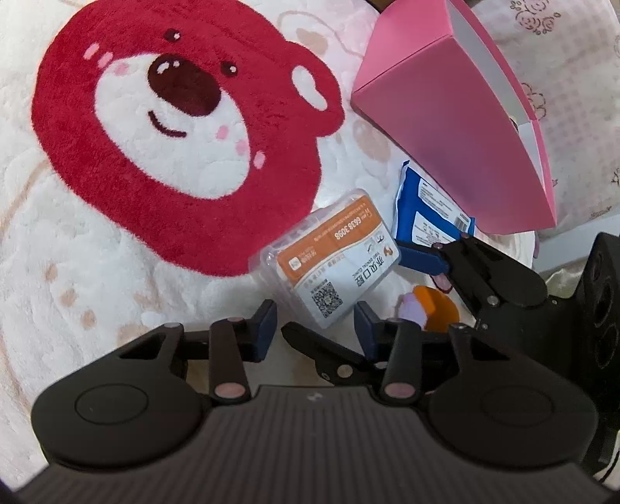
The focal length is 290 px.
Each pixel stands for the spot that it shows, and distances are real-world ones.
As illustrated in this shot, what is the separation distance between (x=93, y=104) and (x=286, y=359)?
0.634 ft

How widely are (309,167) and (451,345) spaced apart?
15.4 centimetres

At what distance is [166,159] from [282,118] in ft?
0.292

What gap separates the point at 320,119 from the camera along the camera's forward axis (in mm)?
215

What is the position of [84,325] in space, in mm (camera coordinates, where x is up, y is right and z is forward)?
(-41, -108, 100)

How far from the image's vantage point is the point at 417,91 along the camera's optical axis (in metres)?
0.198

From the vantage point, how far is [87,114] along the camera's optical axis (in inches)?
4.50

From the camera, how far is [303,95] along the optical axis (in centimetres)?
20.8

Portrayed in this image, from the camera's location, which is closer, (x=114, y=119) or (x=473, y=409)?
(x=473, y=409)

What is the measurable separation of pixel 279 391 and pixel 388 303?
180mm

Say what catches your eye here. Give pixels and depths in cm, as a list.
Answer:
- open pink box [457,128]: 21.6 cm
- white plush blanket [78,271]: 10.3 cm

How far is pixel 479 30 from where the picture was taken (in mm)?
260

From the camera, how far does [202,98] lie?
15.9cm

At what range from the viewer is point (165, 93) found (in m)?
0.145

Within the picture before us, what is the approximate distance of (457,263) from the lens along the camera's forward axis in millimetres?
173

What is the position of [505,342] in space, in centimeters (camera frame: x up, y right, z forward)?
(-5.3, 9.9, 11.9)

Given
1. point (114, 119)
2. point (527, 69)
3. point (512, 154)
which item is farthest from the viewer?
point (527, 69)

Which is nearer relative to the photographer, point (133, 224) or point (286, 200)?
point (133, 224)
